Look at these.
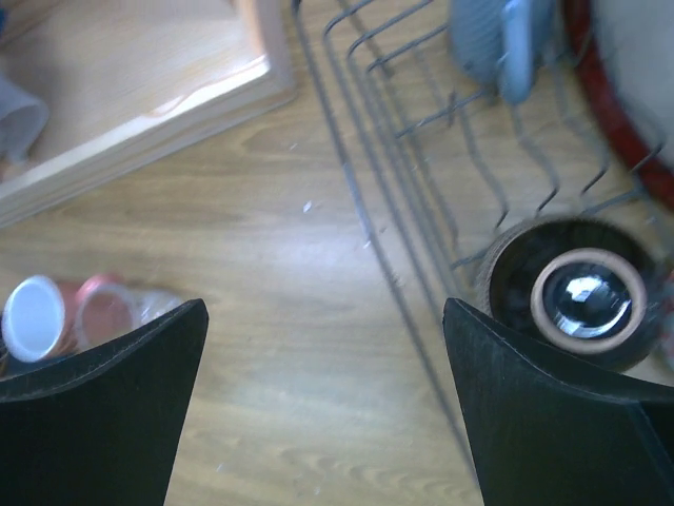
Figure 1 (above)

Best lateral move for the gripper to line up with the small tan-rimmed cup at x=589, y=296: right.
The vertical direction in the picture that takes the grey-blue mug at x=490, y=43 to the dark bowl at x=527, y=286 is down.
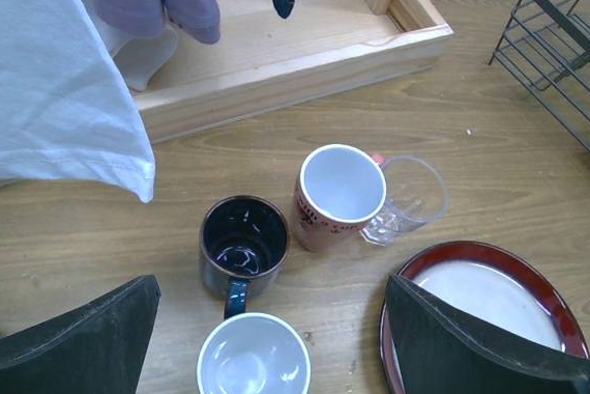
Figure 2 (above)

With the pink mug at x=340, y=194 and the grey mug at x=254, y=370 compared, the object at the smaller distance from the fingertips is the grey mug.
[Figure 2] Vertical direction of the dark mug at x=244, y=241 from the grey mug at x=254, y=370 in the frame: up
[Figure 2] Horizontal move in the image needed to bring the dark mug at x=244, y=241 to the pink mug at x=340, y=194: right.
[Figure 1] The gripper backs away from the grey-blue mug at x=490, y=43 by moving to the left.
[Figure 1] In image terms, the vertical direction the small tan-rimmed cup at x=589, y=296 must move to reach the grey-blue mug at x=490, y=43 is up.
